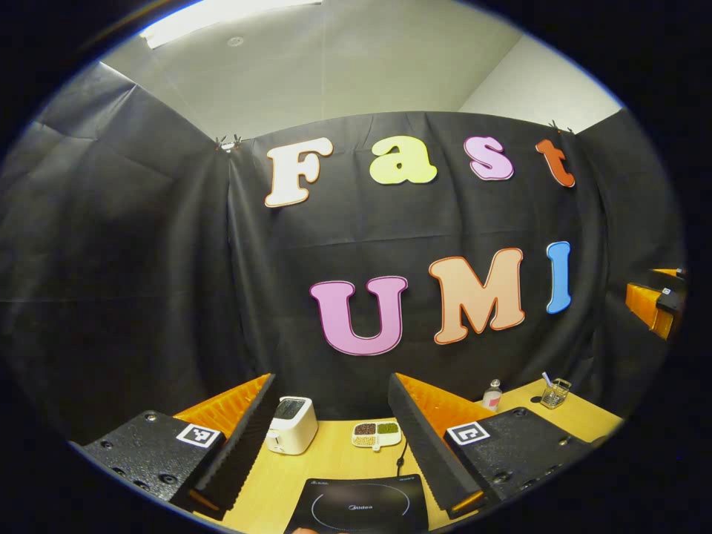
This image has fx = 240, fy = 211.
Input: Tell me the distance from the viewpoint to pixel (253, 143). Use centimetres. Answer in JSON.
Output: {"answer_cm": 82.7}
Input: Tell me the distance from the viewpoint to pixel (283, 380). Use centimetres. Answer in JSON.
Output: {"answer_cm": 73.2}
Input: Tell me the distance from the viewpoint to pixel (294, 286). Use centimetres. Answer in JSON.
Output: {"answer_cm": 75.4}
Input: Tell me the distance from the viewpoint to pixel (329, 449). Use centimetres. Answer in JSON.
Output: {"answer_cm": 50.8}
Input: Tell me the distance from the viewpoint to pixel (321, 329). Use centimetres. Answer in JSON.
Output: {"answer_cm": 73.7}
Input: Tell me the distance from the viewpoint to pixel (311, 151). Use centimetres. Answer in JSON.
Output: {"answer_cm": 79.8}
